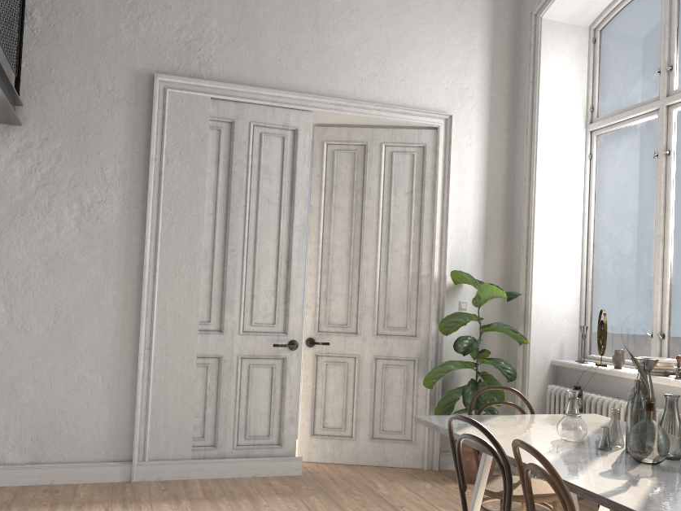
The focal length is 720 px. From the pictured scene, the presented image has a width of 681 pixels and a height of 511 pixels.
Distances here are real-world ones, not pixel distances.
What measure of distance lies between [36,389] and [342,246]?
254 cm

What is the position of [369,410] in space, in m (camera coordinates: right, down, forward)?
(0.24, 1.28, 5.91)

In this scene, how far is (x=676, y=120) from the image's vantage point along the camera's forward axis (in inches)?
199

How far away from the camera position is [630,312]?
5.37 metres

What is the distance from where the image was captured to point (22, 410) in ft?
16.3

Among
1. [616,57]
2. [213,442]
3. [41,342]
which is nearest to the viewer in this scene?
[41,342]

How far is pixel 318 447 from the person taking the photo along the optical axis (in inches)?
234

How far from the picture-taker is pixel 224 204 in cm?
548

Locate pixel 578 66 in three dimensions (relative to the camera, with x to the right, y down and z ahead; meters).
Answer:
(1.98, -1.58, 5.98)

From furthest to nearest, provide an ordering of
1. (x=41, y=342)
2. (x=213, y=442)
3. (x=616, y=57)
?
(x=616, y=57)
(x=213, y=442)
(x=41, y=342)

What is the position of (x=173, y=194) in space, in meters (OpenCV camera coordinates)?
(-1.22, -0.44, 5.34)

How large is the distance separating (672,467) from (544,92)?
3868 millimetres

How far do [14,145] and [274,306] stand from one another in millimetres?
2135

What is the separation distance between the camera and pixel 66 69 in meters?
5.16

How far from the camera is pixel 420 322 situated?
591cm

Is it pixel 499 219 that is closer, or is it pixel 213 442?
pixel 213 442

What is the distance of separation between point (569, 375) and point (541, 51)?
2.64 m

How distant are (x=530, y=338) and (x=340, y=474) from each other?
1.85 metres

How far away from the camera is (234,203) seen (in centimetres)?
548

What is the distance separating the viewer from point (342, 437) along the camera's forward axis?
5.93 m

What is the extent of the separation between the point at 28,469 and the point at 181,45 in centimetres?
318

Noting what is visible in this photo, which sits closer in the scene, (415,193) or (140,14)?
(140,14)

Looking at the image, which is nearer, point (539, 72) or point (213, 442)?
point (213, 442)
